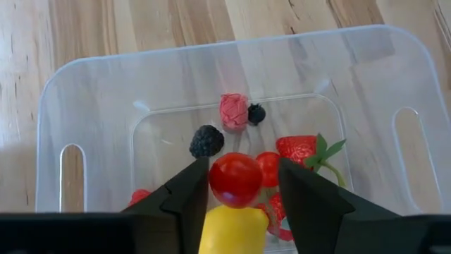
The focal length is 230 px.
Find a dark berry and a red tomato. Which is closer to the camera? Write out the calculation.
Dark berry: pixel (207, 142), depth ≈ 16.1 cm
Red tomato: pixel (235, 176), depth ≈ 10.2 cm
Depths: 10.2 < 16.1
Answer: red tomato
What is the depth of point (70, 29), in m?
0.199
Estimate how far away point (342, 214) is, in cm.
5.8
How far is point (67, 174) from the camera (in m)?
0.179
